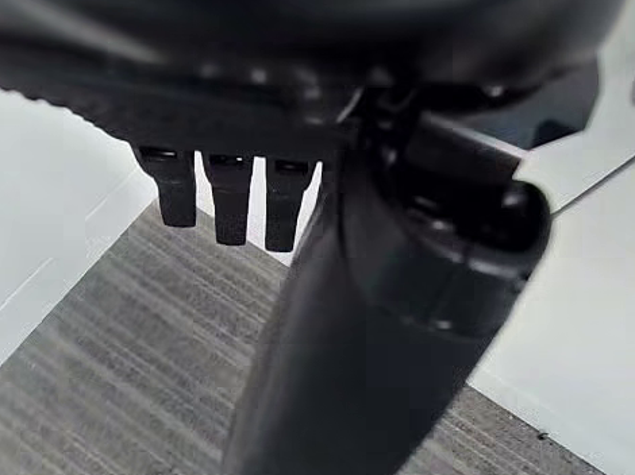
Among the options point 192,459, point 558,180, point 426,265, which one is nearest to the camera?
point 426,265

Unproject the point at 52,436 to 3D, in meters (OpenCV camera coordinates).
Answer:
(-0.367, 0.275, 0.540)

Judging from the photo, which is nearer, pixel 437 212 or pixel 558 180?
pixel 437 212

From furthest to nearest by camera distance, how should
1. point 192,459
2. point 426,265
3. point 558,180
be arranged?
point 192,459, point 558,180, point 426,265

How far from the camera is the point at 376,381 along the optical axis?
0.207 ft

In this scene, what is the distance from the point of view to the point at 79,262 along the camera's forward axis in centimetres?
60.2

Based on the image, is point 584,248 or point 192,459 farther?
point 192,459

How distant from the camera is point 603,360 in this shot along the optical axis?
1.262 ft

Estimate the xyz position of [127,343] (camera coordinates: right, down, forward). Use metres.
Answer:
(-0.287, 0.160, 0.601)

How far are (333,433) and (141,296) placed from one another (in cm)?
63.1

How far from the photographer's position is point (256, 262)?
26.59 inches

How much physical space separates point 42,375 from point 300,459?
653 mm

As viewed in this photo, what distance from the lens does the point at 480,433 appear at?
1.989 feet

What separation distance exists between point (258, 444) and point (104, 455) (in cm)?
60.2

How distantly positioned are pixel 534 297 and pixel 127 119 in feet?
1.215

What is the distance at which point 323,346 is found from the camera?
0.062 meters

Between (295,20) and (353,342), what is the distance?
43mm

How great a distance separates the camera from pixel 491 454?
0.597 m

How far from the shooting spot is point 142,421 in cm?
56.1

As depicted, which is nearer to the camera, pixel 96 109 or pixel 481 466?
pixel 96 109

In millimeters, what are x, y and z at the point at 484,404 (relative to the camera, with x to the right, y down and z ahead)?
(250, 252, 624)

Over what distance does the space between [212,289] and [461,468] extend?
0.453 meters

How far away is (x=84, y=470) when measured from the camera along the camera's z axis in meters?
0.529
